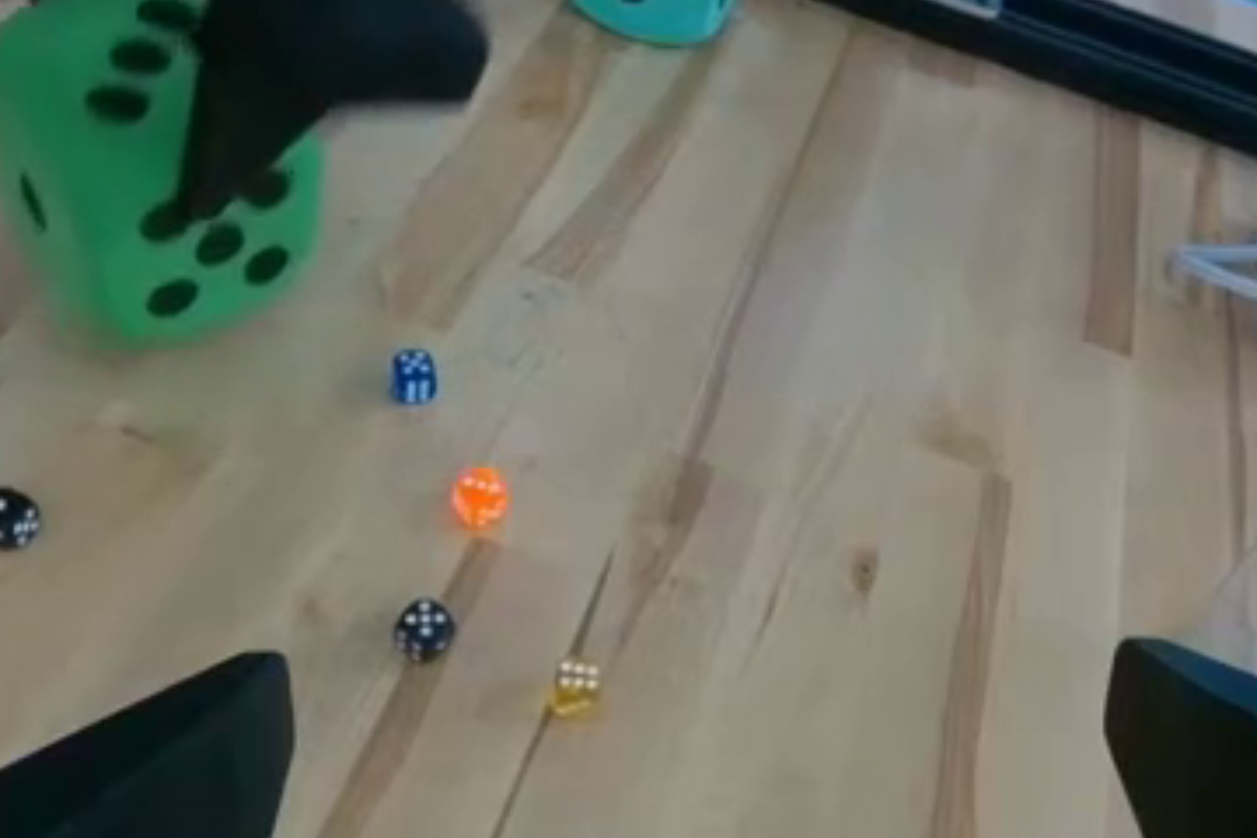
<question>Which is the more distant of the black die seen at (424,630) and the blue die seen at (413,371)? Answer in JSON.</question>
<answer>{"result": "blue die"}</answer>
